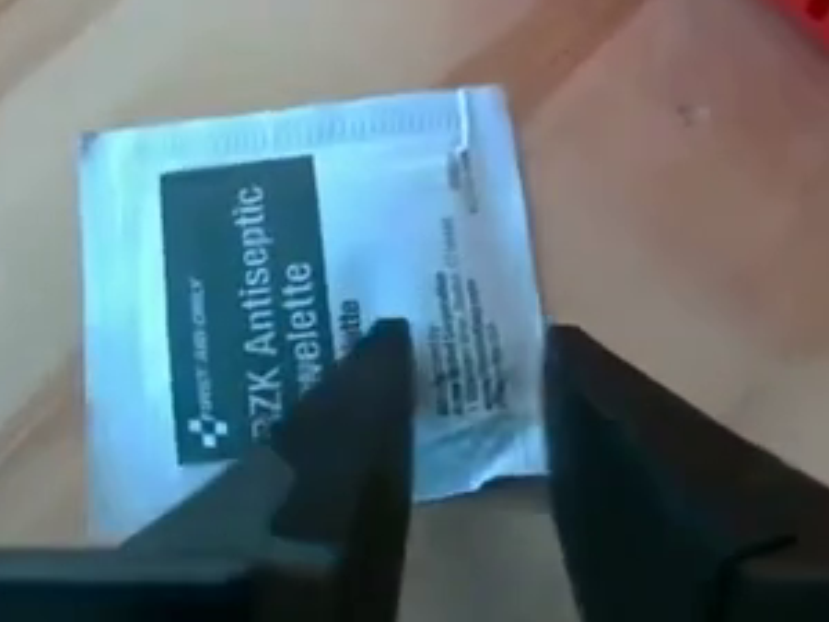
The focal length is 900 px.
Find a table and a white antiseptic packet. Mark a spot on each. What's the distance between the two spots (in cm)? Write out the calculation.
Table: at (791, 272), depth: about 10.3 cm
White antiseptic packet: at (308, 305), depth: about 10.5 cm
Gap across the image: about 5.6 cm
Depth gap = 10.5 - 10.3 = 0.2 cm
Total distance = sqrt(gap across the image^2 + depth gap^2) = sqrt(5.6^2 + 0.2^2) = 5.6 cm
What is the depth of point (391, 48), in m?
0.115
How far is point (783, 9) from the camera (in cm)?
11.5
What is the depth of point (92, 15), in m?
0.119
